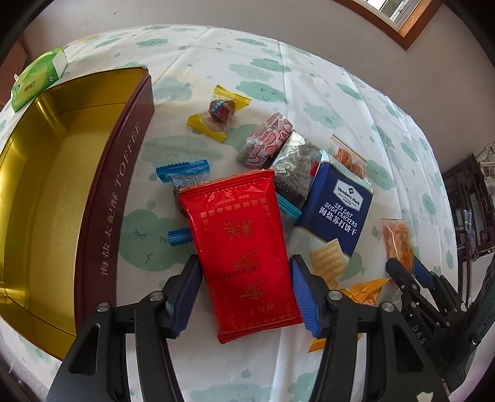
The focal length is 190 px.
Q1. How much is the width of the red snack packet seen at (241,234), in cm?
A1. Close to 5 centimeters.

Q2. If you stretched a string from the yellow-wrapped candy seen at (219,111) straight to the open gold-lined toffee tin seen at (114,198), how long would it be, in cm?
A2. 12 centimeters or so.

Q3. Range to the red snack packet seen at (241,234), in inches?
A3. Around 4 inches.

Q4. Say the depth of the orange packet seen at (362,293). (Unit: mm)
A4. That's 120 millimeters.

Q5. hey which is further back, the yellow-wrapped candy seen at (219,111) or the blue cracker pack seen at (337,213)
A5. The farther one is the yellow-wrapped candy.

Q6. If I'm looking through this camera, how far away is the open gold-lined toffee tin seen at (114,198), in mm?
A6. It's 109 millimeters away.

